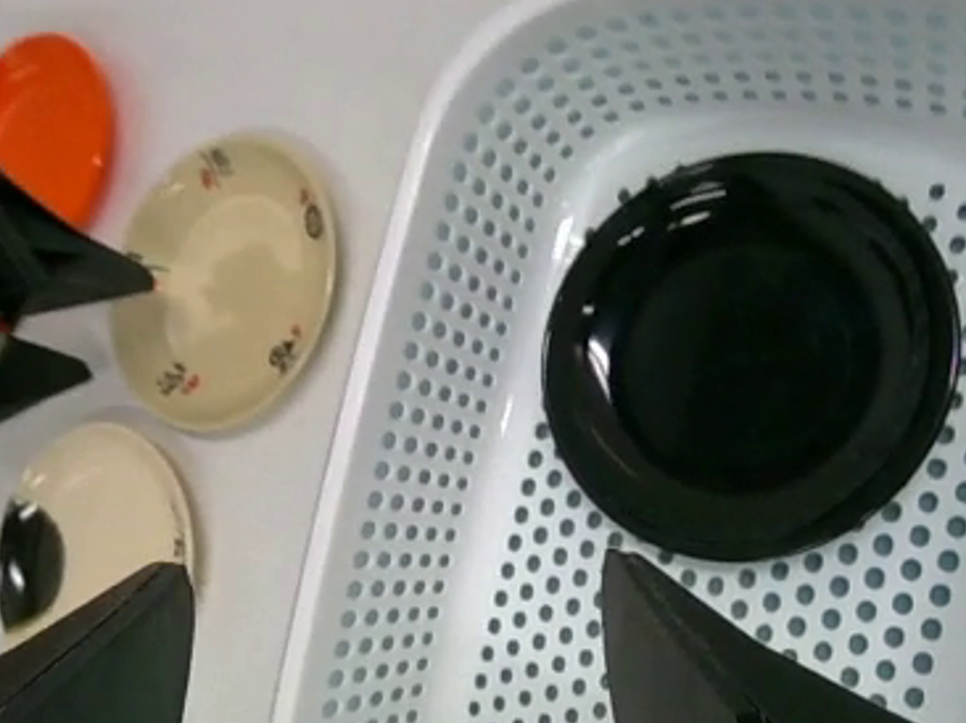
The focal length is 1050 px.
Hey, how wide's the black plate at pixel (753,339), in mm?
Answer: 145 millimeters.
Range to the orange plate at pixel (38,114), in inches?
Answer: 25.0 inches.
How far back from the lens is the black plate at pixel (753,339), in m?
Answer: 0.379 meters.
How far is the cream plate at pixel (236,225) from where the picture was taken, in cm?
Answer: 54.3 centimeters.
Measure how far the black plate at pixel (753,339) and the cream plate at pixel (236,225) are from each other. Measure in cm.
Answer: 28.4 centimeters.
